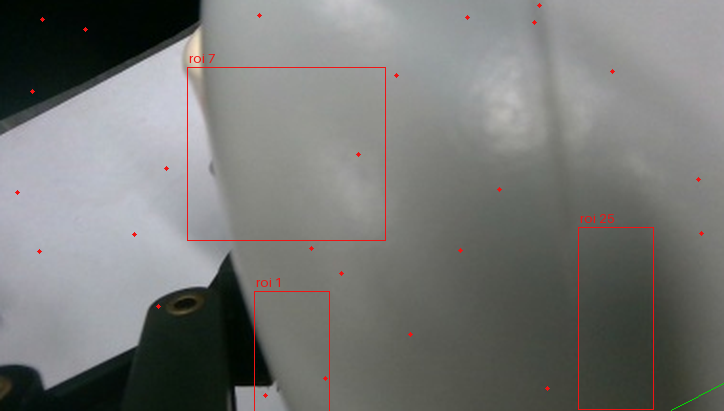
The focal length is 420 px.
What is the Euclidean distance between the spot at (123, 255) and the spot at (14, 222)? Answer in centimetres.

Roughly 11.0 cm in a straight line.

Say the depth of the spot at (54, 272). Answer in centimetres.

That's 34.1 cm.

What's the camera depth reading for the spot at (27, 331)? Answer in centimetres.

Looks like 31.4 cm.

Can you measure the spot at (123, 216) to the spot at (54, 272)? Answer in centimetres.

The distance is about 6.6 cm.

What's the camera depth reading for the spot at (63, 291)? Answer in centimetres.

Around 33.1 cm.

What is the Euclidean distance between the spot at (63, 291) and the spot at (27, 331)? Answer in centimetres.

My estimate is 3.5 cm.

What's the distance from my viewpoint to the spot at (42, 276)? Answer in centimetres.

Somewhere near 33.9 cm.

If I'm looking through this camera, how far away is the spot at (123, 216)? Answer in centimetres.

Looks like 37.1 cm.

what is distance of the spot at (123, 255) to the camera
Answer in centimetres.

It's about 35.0 cm away.

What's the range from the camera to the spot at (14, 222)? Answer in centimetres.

Somewhere near 36.8 cm.

